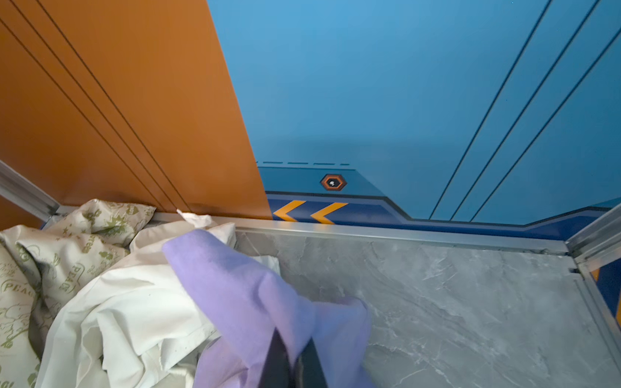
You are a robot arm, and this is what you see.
The direct distance between the spot at pixel (198, 326) and the white cloth @ (130, 318) works out to 0.107 m.
The distance from the camera to the white cloth @ (130, 318) is 0.357 m.
The vector from the spot at pixel (547, 142) to the spot at pixel (150, 368) has a length of 0.621 m.
The distance separating the spot at pixel (51, 155) and the spot at pixel (181, 340) is roughly 0.469 m.
In the real scene, the spot at pixel (405, 235) and the spot at pixel (16, 213) are separated by 0.923 m, point to point.
Between the spot at pixel (198, 326) and the spot at pixel (405, 235), the lens is nearest to the spot at pixel (198, 326).
